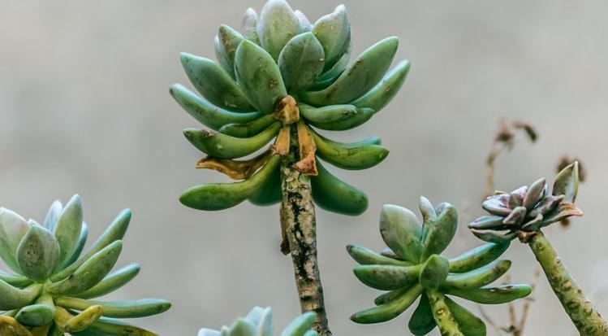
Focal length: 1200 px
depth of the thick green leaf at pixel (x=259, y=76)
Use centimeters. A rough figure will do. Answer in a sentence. It's roughly 50 cm from the lens.
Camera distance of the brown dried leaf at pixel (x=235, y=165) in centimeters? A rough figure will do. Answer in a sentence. The camera is 54 cm from the brown dried leaf at pixel (x=235, y=165).
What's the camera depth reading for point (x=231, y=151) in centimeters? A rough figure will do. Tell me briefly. Close to 52 cm.
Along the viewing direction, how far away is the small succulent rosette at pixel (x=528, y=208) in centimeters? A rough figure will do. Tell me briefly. Roughly 48 cm.
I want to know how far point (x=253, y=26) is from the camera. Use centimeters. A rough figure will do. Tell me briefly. About 55 cm.
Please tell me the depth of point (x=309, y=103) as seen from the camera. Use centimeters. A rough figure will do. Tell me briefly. Roughly 54 cm.
